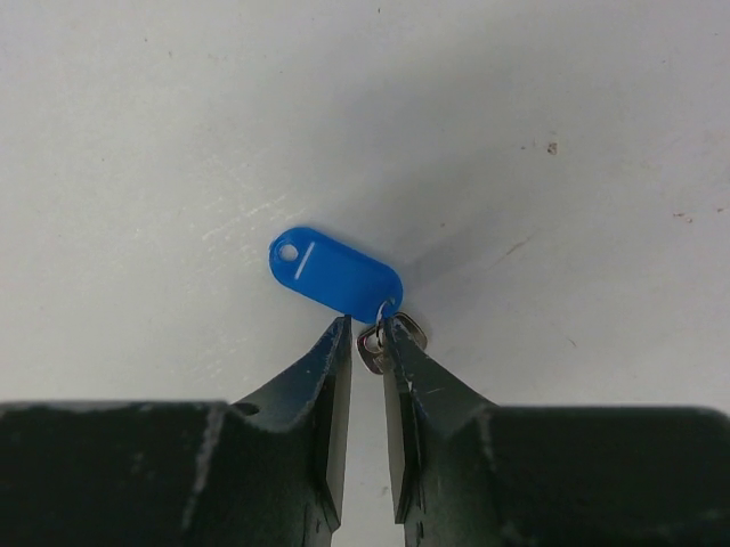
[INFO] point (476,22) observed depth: 15 cm
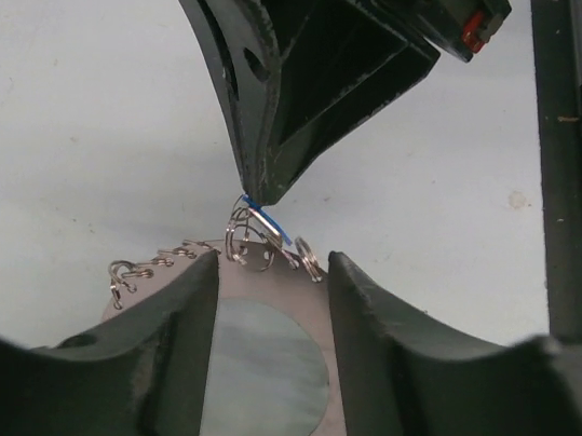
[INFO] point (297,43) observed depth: 11 cm
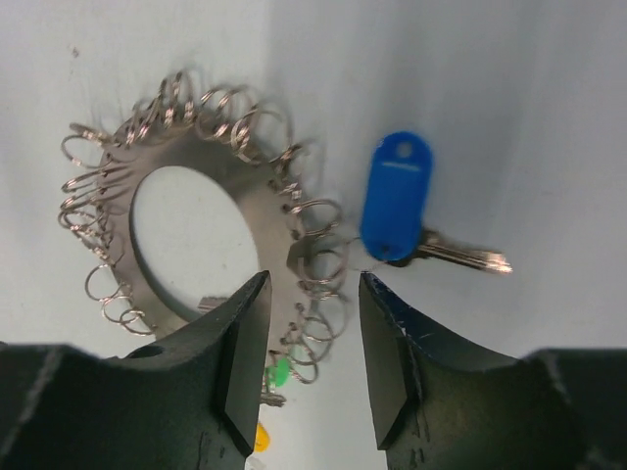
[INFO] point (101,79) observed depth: 19 cm
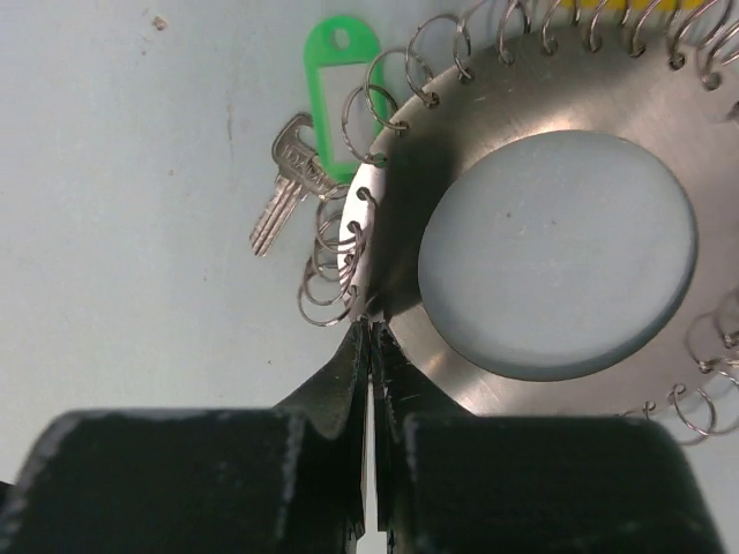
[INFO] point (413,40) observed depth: 13 cm
